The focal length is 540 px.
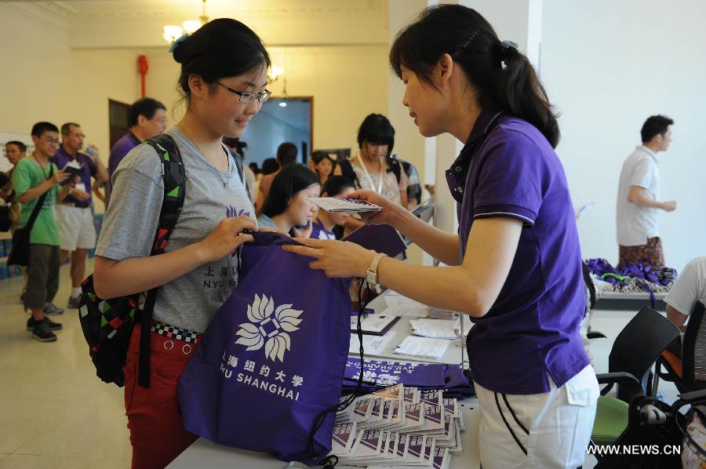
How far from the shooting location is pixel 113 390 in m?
3.43

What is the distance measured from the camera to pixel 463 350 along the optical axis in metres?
1.94

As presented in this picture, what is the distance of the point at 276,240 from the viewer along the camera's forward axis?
3.98ft

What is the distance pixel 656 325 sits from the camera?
206 cm

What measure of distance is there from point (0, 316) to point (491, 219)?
542 centimetres

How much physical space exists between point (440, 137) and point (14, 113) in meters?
6.76

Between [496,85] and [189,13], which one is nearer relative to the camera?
[496,85]

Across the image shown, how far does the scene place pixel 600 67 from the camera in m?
6.57

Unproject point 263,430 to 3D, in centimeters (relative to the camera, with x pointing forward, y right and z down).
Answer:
(113, -19, 41)

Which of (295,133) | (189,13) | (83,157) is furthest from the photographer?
(295,133)

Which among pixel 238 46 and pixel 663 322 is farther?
pixel 663 322

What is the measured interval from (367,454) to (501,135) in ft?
2.40

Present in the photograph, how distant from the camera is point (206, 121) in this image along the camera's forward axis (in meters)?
1.26

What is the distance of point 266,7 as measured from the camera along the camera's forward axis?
8156mm

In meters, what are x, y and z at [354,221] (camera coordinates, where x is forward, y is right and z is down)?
(3.27, 0.01, -0.08)

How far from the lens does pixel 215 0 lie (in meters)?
7.97

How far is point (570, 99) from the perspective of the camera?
6.66m

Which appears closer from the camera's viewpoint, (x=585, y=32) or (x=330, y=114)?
(x=585, y=32)

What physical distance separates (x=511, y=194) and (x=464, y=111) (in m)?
0.27

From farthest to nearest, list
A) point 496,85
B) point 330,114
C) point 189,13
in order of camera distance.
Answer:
point 330,114 → point 189,13 → point 496,85

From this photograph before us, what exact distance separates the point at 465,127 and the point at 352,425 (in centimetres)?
74

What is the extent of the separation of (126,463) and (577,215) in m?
4.34

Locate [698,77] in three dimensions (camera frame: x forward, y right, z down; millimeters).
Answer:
(6426, 4139, -1884)
